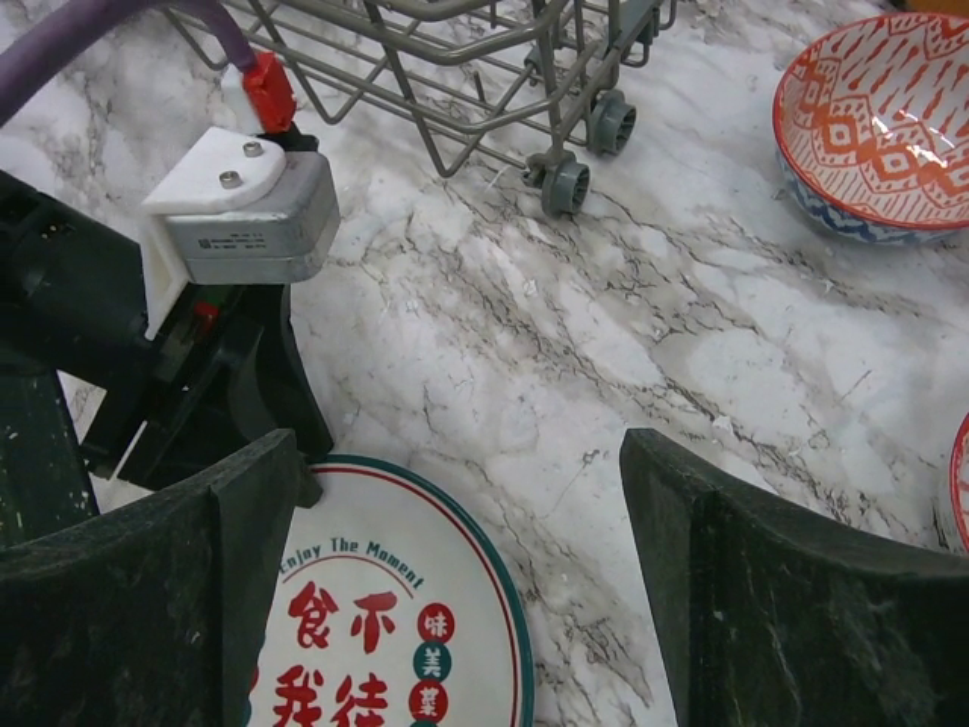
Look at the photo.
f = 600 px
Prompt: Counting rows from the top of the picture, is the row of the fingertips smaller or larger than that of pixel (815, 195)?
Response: Larger.

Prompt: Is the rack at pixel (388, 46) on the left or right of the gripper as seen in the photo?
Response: Left.

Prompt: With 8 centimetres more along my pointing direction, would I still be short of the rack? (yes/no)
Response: Yes.

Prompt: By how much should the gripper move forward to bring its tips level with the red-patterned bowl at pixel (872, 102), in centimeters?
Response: 21.7 centimetres.

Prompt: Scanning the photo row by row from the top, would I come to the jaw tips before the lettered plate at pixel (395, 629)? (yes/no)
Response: Yes.

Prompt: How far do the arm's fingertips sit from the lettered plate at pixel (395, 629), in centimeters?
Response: 17.6 centimetres.

